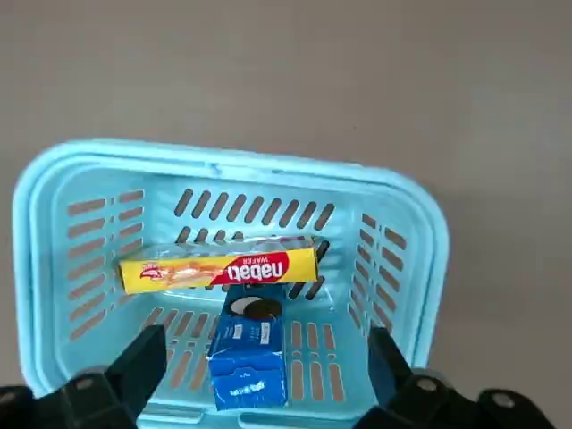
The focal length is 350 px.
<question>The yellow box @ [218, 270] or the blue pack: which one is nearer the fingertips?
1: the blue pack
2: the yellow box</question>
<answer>1</answer>
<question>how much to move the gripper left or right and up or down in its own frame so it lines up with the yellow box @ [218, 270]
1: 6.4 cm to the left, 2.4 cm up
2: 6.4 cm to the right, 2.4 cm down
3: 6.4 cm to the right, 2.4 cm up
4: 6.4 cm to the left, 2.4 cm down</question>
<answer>4</answer>
